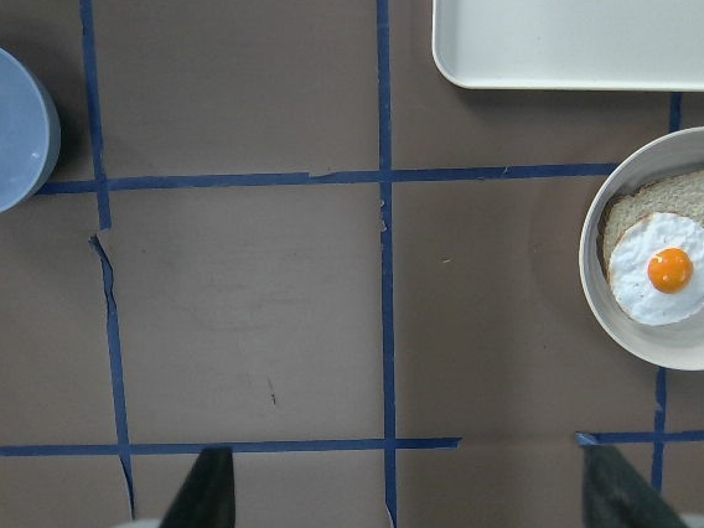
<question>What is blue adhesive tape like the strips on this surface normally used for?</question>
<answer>It is normally used for marking out areas or masking surfaces.</answer>
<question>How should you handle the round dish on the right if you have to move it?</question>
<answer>Grip it by the rim and keep it level so the food doesn't slide out.</answer>
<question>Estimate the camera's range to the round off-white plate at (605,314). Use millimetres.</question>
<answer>472 millimeters</answer>
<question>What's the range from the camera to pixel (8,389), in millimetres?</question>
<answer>519 millimeters</answer>
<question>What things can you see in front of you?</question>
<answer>Blue bowl, white tray, round white dish, bread, fried egg, blue tape</answer>
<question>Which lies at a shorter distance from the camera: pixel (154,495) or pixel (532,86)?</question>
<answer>pixel (532,86)</answer>
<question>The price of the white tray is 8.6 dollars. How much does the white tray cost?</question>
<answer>8.6 dollars</answer>
